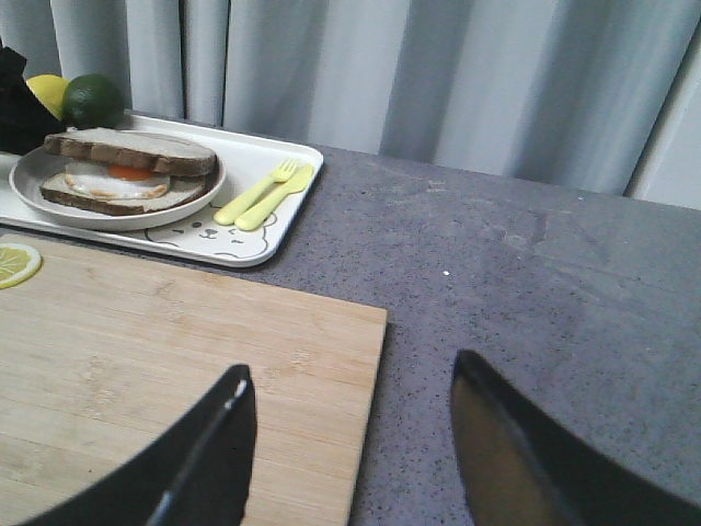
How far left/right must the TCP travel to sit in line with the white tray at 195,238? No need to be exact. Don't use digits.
Fifteen centimetres to the left
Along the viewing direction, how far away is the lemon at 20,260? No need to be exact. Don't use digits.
Forty-two centimetres
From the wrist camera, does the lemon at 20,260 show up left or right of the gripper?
Left
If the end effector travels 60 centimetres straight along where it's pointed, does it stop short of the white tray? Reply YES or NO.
NO
